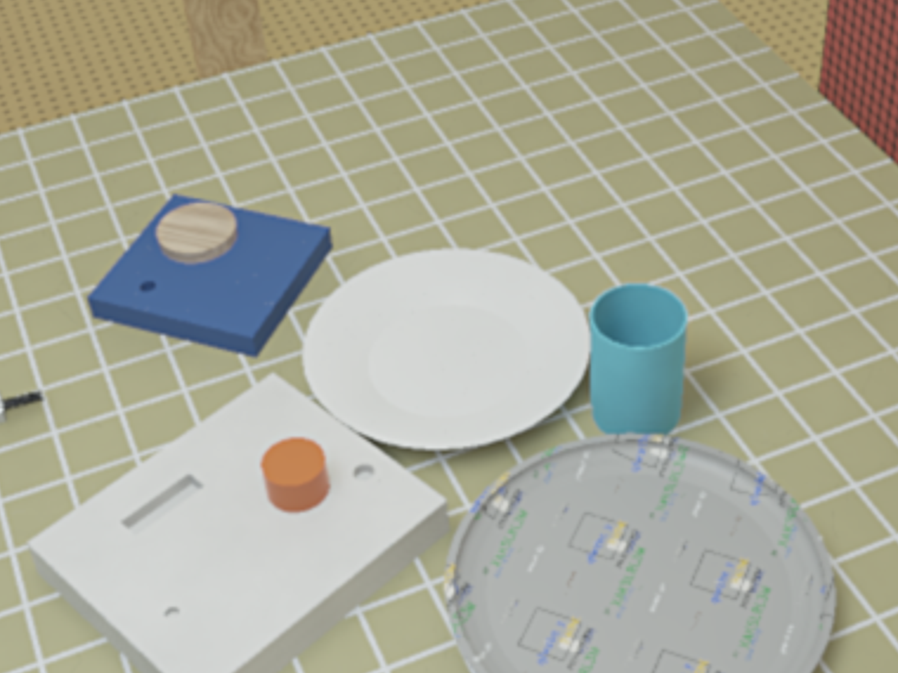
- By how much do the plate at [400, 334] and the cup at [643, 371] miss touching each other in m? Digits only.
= 0.007
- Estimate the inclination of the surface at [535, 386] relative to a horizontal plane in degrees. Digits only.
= 23
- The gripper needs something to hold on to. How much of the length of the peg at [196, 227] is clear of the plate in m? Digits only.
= 0.008
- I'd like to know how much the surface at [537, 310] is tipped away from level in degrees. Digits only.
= 22
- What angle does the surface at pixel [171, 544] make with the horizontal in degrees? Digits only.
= 0
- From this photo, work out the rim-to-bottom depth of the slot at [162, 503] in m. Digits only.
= 0.009
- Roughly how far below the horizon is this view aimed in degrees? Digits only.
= 43
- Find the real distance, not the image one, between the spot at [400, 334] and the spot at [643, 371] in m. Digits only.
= 0.172
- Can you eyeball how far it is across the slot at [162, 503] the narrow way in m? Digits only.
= 0.014
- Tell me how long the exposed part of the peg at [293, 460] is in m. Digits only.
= 0.022
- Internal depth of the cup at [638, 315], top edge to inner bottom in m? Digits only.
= 0.070
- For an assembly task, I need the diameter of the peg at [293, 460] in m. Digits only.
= 0.033
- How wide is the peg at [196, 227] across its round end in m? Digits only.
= 0.049
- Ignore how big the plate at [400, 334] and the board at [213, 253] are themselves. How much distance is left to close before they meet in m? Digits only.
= 0.027
